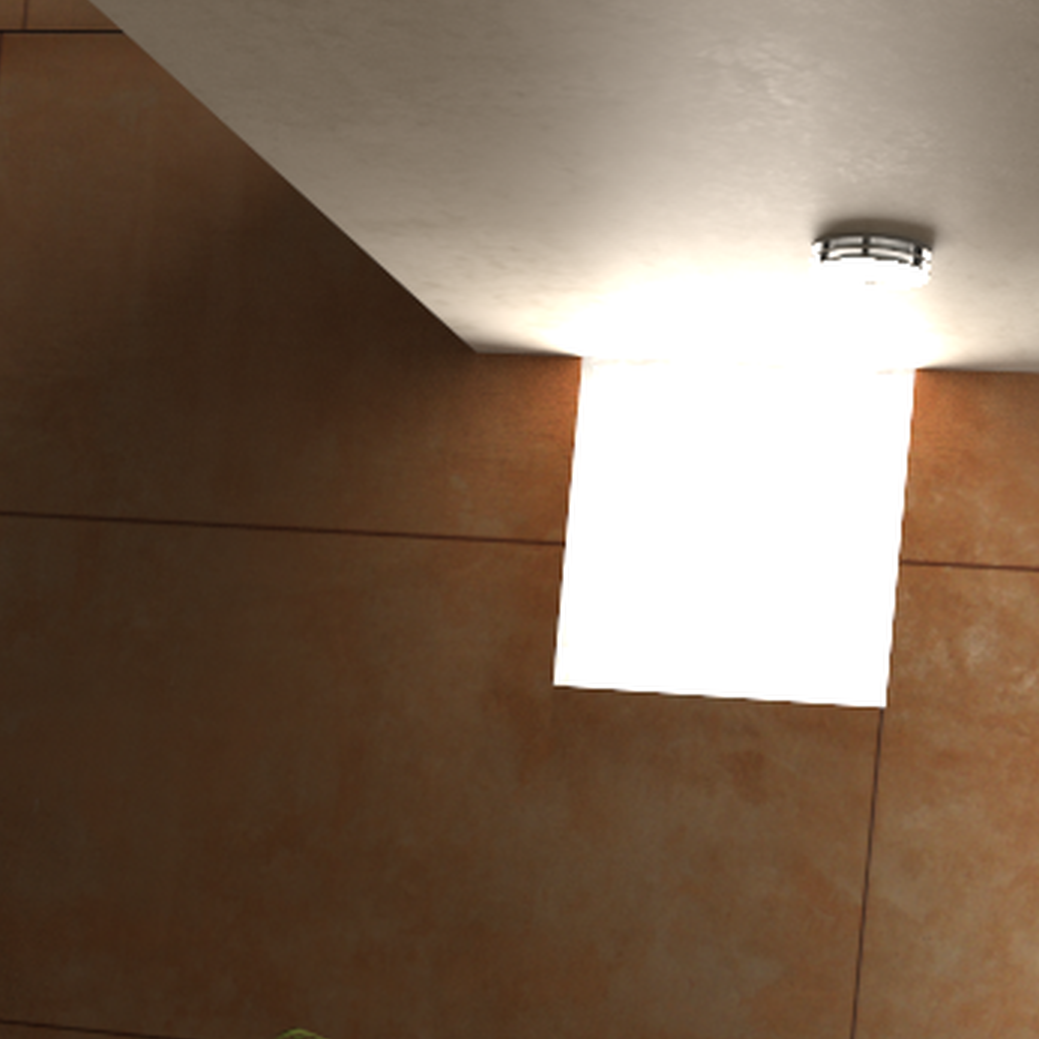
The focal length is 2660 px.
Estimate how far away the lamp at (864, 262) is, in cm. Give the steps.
Edges: (812, 253), (931, 264)
Physical span: about 17.5 cm
Apparent span = sqrt((931 - 812)^2 + (264 - 253)^2) = 120 px
Distance from the camera = focal length * physical span / apparent span = 2660 * 17.5 / 120 = 387.9 cm
